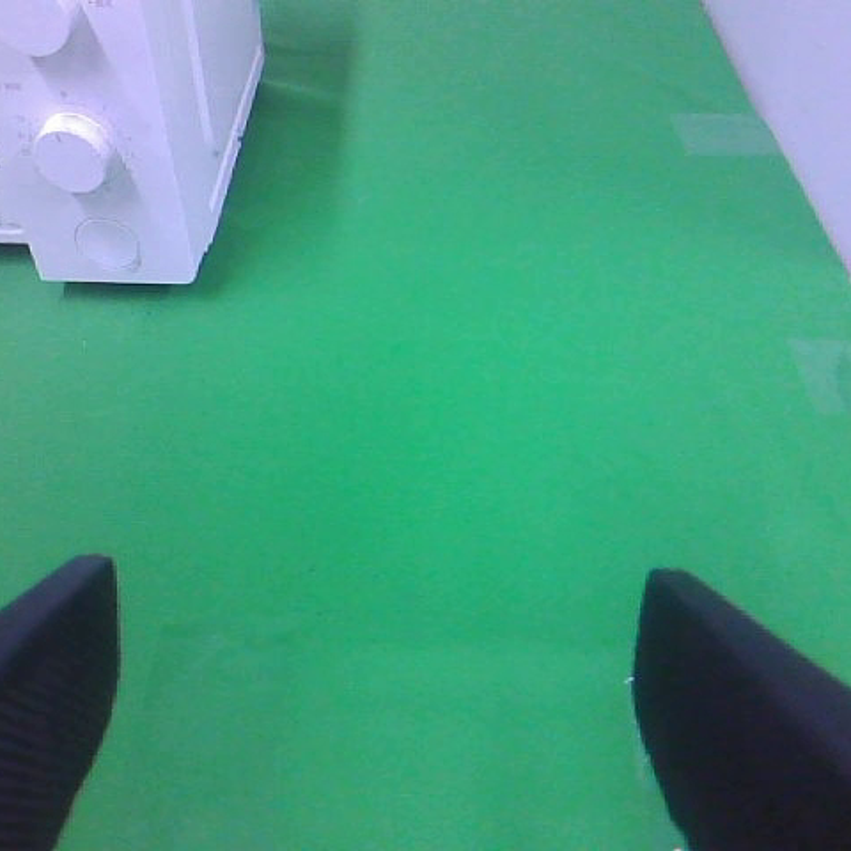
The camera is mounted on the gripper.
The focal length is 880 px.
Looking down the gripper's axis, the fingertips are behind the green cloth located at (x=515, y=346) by 379 millimeters.
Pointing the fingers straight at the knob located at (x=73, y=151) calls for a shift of 147 millimeters left and 27 millimeters up.
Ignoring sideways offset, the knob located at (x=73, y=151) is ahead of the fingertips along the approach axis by 354 millimeters.
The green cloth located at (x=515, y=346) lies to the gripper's right.
